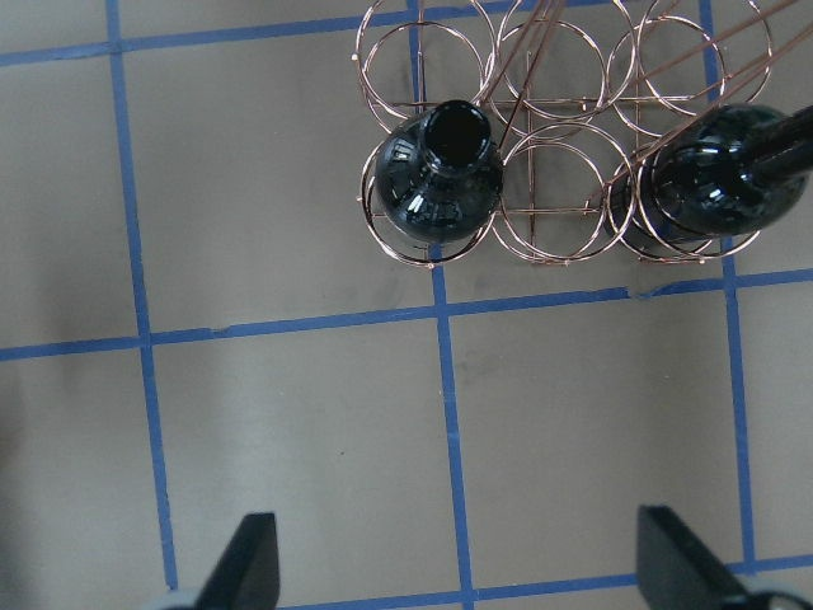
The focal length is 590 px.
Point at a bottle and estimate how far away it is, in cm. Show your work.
Pixel: (729, 177)
Opposite edges: (720, 107), (738, 234)
Apparent size = √((738 − 720)² + (234 − 107)²) = 128 px
Physical size ≈ 6.9 cm
Distance from the camera = focal length × physical size ÷ apparent size = 590 × 6.9 ÷ 128 = 31.8 cm
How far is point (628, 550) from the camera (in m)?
0.484
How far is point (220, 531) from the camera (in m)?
0.484
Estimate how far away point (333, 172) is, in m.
0.473
